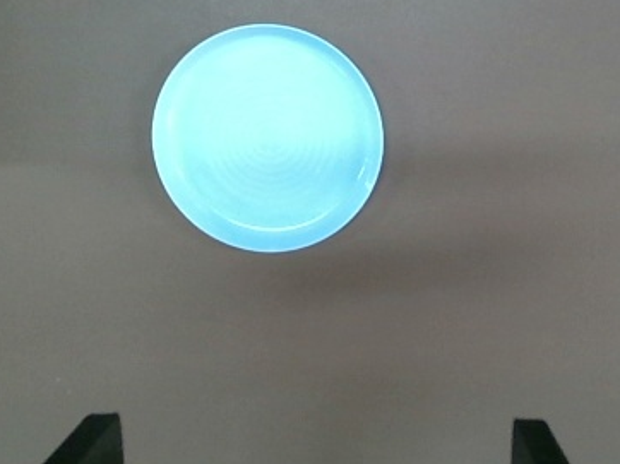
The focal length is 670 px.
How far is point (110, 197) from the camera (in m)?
0.554
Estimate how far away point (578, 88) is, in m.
0.544
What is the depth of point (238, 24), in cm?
52.7
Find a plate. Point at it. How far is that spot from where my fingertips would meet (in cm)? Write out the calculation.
Where the fingertips would meet: at (323, 435), depth ≈ 16.4 cm
Plate: at (266, 139), depth ≈ 54.6 cm
Ahead = object depth - fingertip depth = 54.6 - 16.4 = 38.2 cm
Right of the fingertips ≈ -7.2 cm
Down from the fingertips ≈ -10.5 cm
Straight-line distance = √(ahead² + right² + down²) = √(38.2² + (-7.2)² + (-10.5)²) = 40.3 cm
